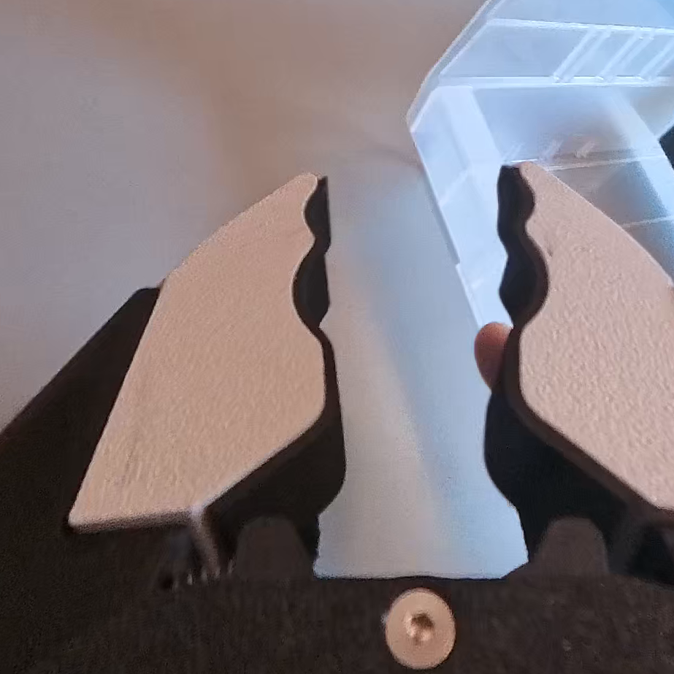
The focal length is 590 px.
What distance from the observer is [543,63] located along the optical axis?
0.18 metres

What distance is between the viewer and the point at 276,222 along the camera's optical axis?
109 millimetres

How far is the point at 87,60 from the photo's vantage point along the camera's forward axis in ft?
0.69

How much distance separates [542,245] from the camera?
0.10 meters

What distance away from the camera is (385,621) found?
5.7 centimetres

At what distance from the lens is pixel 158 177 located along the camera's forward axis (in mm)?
206

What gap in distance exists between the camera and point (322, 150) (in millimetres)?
226

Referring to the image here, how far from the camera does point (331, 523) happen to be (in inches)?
7.43

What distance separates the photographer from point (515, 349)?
81 mm

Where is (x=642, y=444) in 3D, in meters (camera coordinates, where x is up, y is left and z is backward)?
(-0.012, -0.036, -0.068)

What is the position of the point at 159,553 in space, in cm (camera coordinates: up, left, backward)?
(-2.0, 1.7, -6.8)
